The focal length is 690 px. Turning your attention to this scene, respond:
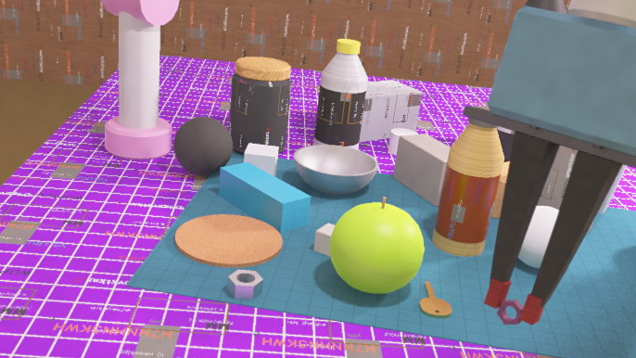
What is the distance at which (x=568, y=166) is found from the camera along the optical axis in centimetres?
73.5

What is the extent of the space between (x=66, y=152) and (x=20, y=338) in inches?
14.98

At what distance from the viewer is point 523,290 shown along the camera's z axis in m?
0.644

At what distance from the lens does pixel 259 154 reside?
2.626ft

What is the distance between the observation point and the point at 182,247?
2.109 feet

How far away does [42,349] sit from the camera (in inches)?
19.41

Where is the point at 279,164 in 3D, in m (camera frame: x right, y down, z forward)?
(-0.049, -0.018, 0.877)

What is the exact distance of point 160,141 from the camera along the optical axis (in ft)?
2.774

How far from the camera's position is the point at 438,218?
2.307 feet

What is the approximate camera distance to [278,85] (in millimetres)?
858

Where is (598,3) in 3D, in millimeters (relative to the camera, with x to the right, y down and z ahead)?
(137, -86, 341)

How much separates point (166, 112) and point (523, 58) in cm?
74.0

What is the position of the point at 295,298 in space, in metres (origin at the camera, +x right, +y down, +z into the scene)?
(-0.019, 0.102, 0.590)

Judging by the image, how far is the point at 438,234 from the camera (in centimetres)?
70.4
